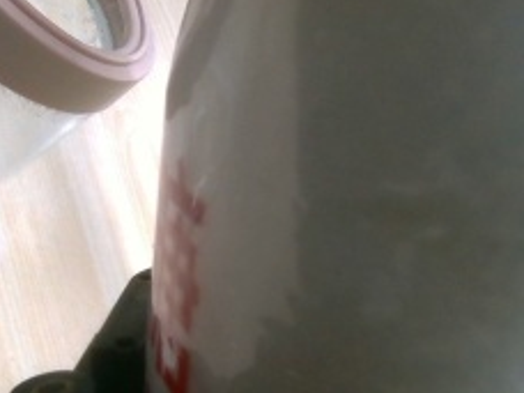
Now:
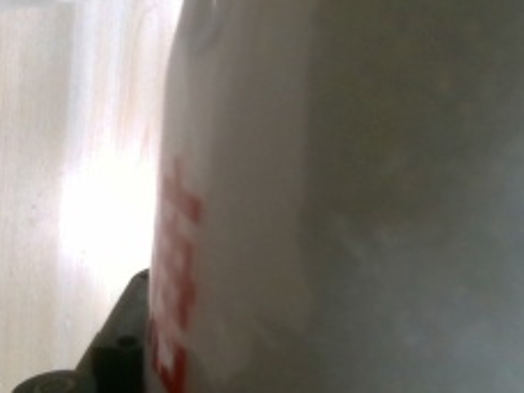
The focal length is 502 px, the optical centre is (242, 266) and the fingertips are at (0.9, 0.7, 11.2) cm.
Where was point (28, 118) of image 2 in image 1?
[56, 269]
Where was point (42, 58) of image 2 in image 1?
[50, 215]
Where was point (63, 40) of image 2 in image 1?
[62, 191]
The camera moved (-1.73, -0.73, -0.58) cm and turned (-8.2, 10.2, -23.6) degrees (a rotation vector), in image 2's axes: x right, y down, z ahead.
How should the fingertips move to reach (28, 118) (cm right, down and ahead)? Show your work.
In image 1: (56, 269)
Lens distortion: small
Without the rotation = (56, 269) rotated by (8.2, -10.2, 23.6) degrees = (-25, 93)
Shift in x = -25 − 28 = -53 px
Pixels from centre = -25 − 242 = -267 px
Depth = (focal length × move right − pixels from centre × move ahead) ÷ shift = (502 × (-1.73) − (-267) × (-0.58)) ÷ (-53) = (-868.46 − 154.86) ÷ (-53) = -1023.32 ÷ (-53) = 19.3 cm
Right of the camera = (x − centre x) × depth ÷ focal length = (28 − 242) × 19.3 ÷ 502 = -8.2 cm
Down from the camera = (y − centre y) × depth ÷ focal length = (118 − 266) × 19.3 ÷ 502 = -5.7 cm
Offset = (right, down, depth) − fingertips = (-8.2, -5.7, 19.3) − (0.9, 0.7, 11.2) = (-9.1, -6.4, 8.1) cm
Between the fingers? no
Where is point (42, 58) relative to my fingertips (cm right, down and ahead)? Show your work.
In image 1: (50, 215)
Lens distortion: small
Without the rotation = (50, 215) rotated by (8.2, -10.2, 23.6) degrees = (-10, 32)
Shift in x = -10 − 42 = -52 px
Pixels from centre = -10 − 242 = -252 px
Depth = (focal length × move right − pixels from centre × move ahead) ÷ shift = (502 × (-1.73) − (-252) × (-0.58)) ÷ (-52) = (-868.46 − 146.16) ÷ (-52) = -1014.62 ÷ (-52) = 19.5 cm
Right of the camera = (x − centre x) × depth ÷ focal length = (42 − 242) × 19.5 ÷ 502 = -7.8 cm
Down from the camera = (y − centre y) × depth ÷ focal length = (58 − 266) × 19.5 ÷ 502 = -8.1 cm
Offset = (right, down, depth) − fingertips = (-7.8, -8.1, 19.5) − (0.9, 0.7, 11.2) = (-8.7, -8.8, 8.3) cm
Between the fingers? no
